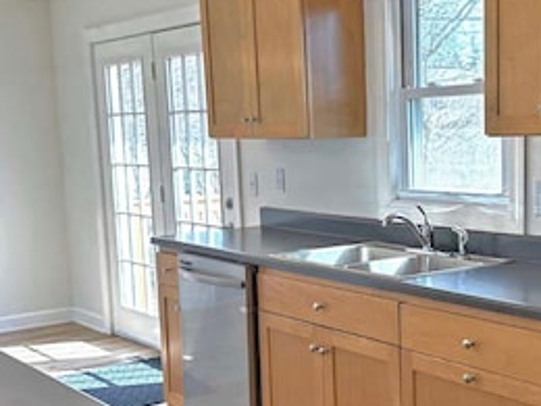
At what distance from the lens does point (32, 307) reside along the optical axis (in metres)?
6.84

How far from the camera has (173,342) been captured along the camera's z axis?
433 centimetres

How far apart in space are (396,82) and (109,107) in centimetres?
294

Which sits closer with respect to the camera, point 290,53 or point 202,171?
point 290,53

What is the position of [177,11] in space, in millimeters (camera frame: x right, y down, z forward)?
(-499, -1056, 5251)

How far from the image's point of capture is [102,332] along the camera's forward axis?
654cm

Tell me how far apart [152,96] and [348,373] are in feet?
9.76

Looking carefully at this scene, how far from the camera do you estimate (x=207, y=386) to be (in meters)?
4.03

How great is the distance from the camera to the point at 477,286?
2696mm

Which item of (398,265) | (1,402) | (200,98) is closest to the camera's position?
(1,402)

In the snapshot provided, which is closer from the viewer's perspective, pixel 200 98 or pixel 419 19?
pixel 419 19

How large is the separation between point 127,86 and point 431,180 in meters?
2.83

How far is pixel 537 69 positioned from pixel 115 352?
12.9 ft

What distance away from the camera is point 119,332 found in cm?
643

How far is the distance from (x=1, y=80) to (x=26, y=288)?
1.47 metres

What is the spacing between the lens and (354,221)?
13.3ft

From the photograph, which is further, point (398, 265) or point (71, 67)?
point (71, 67)

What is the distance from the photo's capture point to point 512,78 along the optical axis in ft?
9.26

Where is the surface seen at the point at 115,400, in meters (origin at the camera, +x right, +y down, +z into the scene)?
(-0.80, 1.03, 4.87)

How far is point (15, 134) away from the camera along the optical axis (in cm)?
672

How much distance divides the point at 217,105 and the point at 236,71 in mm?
243

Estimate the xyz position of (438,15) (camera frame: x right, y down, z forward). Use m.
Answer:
(0.66, -0.74, 3.61)

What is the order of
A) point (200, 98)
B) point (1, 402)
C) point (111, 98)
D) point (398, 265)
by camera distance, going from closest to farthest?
1. point (1, 402)
2. point (398, 265)
3. point (200, 98)
4. point (111, 98)
